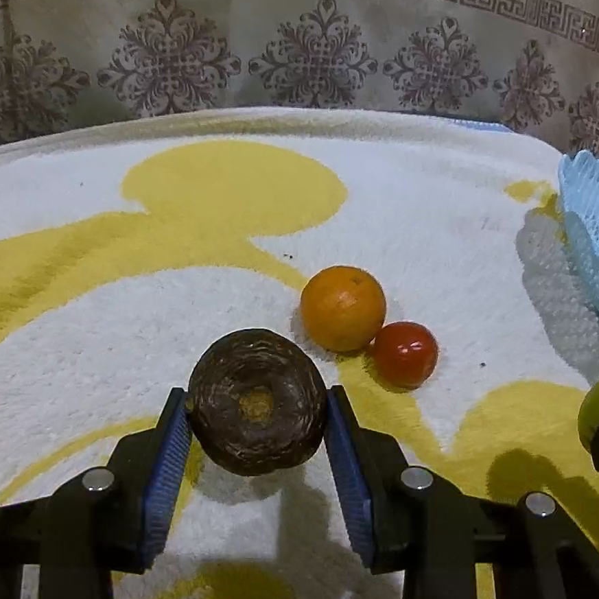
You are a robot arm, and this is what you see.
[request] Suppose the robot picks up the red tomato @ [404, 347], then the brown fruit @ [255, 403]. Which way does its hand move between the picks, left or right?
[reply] Left.
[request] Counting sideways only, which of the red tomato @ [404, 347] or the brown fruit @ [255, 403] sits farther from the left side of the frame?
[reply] The red tomato.
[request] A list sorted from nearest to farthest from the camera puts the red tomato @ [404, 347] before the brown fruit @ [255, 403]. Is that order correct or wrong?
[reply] Wrong.
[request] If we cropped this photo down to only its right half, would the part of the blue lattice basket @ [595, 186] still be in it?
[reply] Yes.
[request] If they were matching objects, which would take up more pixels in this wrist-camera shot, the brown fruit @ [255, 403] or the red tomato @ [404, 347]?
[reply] The brown fruit.
